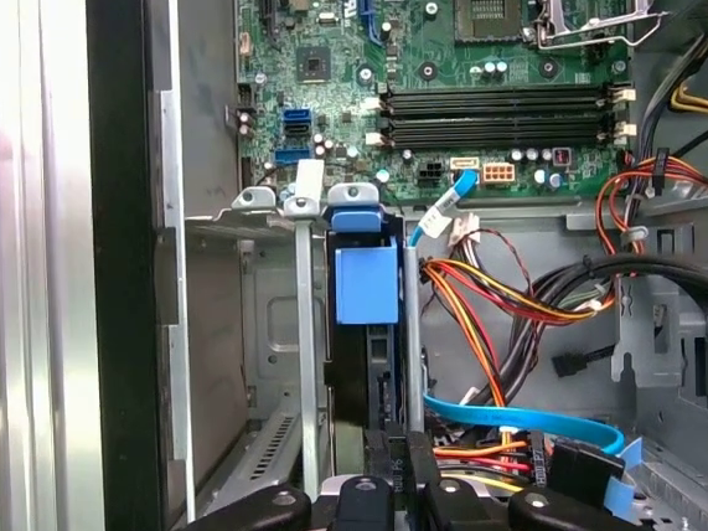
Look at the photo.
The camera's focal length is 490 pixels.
Checking: how far is the disk seen at [373, 383] from my camera right now?
[A] 4 inches [B] 3 inches [C] 7 inches
Answer:
[C] 7 inches
At what distance from the camera does point [57, 211] appear?
[A] 6 inches [B] 13 inches
Answer:
[B] 13 inches
how far is point [538, 382] from the disk seen at [373, 383] in real life
[A] 15 inches [B] 30 inches [C] 8 inches
Answer:
[C] 8 inches
camera to point [491, 383] distance pls
[A] 5 inches [B] 20 inches [C] 2 inches [D] 10 inches
Answer:
[D] 10 inches
Range to point [166, 118]?
[A] 6 inches [B] 14 inches
Answer:
[A] 6 inches
please estimate depth for point [402, 71]
[A] 12 inches [B] 65 inches [C] 37 inches [D] 21 inches
Answer:
[A] 12 inches
